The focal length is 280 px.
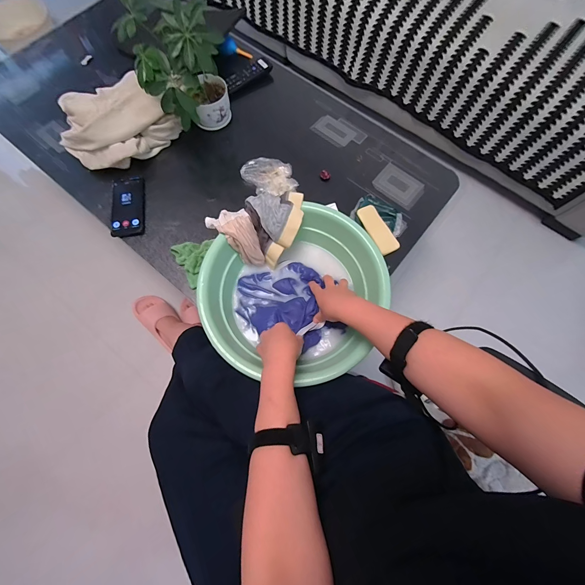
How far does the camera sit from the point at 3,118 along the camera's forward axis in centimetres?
78.4

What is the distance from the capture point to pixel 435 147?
1.216 meters

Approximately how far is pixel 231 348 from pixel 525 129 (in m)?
1.178

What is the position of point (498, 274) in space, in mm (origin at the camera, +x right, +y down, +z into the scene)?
(1071, -93, 1466)

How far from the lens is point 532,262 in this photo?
4.563 feet

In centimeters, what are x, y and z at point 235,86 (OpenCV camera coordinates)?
(-15.8, -57.8, 79.7)

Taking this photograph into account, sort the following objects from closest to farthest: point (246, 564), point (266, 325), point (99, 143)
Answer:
point (246, 564), point (266, 325), point (99, 143)

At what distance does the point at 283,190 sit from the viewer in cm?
71.0

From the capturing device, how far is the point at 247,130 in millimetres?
800

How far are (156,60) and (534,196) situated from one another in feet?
4.573

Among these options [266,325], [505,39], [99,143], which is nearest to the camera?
[266,325]

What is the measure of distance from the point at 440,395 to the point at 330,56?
53.80 inches

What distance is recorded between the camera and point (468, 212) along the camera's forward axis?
4.440 feet

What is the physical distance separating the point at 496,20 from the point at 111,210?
1.284 m

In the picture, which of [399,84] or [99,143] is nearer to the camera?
[99,143]

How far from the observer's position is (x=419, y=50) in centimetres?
96.5

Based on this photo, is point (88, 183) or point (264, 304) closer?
point (264, 304)

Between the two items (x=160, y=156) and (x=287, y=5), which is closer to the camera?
(x=160, y=156)

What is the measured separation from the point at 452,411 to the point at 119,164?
0.866 m

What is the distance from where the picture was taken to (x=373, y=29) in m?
0.996

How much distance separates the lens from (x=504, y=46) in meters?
0.878

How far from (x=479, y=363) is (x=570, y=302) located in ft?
5.294

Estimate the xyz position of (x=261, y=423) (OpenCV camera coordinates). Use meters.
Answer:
(-0.041, 0.171, 0.373)
